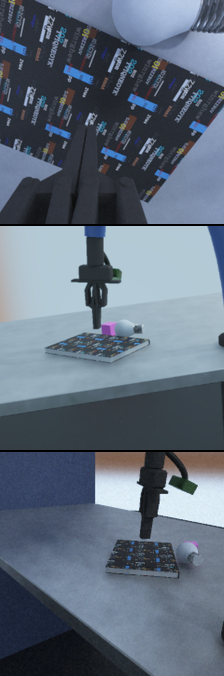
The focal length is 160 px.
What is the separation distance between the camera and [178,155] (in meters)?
0.182

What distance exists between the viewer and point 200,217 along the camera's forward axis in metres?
0.234

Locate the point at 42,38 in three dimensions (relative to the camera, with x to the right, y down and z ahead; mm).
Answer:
(-62, -65, 141)

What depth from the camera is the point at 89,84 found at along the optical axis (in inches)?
6.13

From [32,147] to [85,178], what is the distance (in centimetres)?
14.2

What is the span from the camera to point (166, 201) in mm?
226

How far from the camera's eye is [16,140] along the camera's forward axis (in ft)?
0.597

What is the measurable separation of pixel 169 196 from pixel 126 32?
207 mm

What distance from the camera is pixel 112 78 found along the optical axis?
153mm

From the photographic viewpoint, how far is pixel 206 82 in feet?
0.501

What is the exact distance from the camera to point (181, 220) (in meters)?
0.238

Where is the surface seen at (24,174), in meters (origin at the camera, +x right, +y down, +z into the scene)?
(-0.122, 0.087, 0.219)

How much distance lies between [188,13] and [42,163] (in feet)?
0.709

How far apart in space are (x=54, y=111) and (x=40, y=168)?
0.319 ft

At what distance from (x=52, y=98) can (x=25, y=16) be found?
0.075 metres

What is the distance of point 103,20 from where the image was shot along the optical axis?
5.84 inches

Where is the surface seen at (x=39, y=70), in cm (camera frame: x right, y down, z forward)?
(-6.9, -4.0, 15.2)
